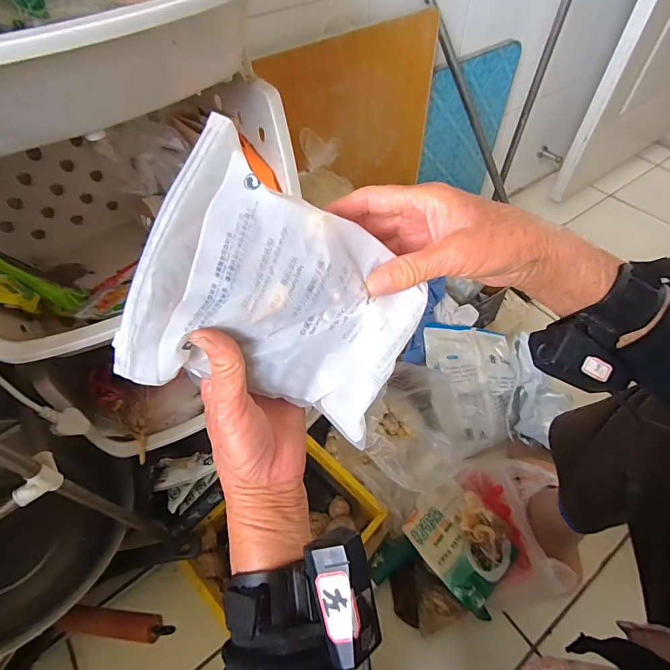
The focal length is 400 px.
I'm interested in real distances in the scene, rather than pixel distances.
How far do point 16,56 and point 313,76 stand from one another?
1.587ft

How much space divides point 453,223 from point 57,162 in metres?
0.523

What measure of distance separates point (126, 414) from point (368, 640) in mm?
404

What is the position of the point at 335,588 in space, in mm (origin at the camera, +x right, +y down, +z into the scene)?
(0, 150, 238)

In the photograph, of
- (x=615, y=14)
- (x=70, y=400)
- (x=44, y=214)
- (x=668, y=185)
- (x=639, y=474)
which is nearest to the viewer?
(x=639, y=474)

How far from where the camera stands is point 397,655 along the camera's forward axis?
66.3 centimetres

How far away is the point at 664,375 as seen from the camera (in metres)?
0.282

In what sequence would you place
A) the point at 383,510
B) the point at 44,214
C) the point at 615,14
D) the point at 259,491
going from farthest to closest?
the point at 615,14
the point at 383,510
the point at 44,214
the point at 259,491

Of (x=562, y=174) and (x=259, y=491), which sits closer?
(x=259, y=491)

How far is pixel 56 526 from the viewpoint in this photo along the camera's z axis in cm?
58.9

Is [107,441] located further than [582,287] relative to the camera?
Yes

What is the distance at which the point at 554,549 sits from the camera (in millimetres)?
674

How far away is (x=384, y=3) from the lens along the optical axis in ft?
2.211

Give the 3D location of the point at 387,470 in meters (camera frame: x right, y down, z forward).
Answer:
(0.074, 0.190, 0.567)

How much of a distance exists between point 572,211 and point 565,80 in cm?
40.5

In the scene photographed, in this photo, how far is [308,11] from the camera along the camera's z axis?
59.6 cm

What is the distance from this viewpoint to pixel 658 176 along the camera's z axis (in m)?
1.388

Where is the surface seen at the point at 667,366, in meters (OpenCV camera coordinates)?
(0.228, 0.021, 0.277)

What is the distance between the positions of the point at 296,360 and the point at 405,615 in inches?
25.21

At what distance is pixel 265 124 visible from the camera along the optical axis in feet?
1.442

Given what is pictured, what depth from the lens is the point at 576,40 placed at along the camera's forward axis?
1.095 meters

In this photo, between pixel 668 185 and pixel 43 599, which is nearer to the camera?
pixel 43 599

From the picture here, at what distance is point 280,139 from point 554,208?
120.0cm
